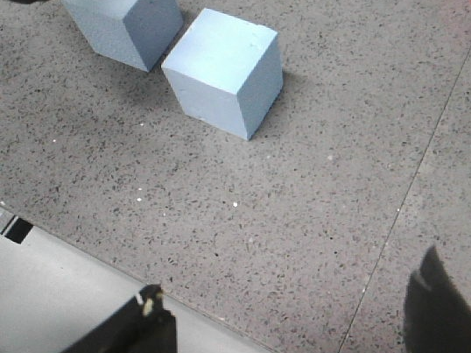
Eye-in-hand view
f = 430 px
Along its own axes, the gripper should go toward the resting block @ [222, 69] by 4.2 cm left and 4.7 cm up.
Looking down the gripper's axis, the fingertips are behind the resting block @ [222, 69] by 20.7 cm.
